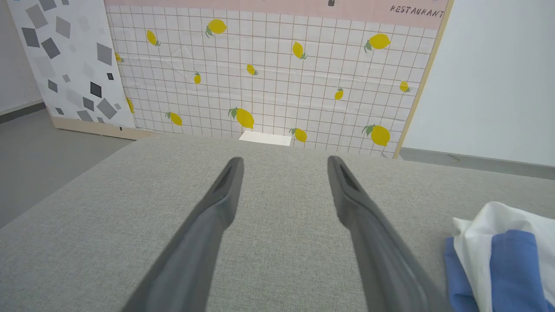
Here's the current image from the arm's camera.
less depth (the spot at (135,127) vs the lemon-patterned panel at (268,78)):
lemon-patterned panel at (268,78)
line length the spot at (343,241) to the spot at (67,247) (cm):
30.7
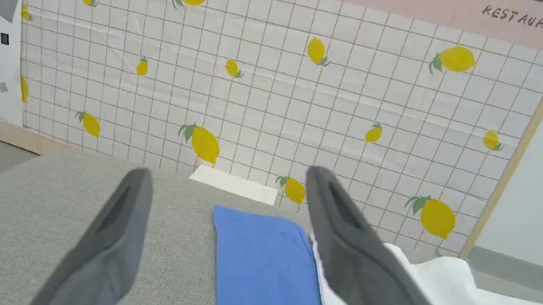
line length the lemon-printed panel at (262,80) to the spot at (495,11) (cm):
50.0
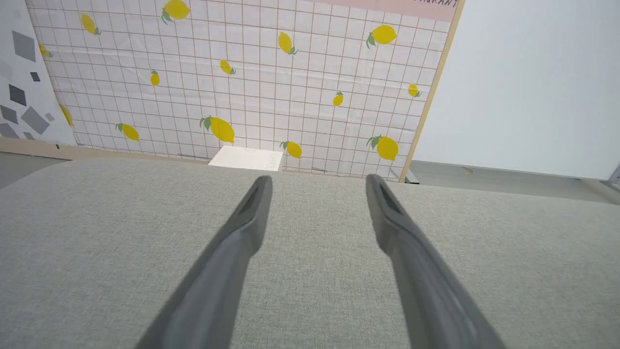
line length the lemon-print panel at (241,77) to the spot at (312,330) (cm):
75.7
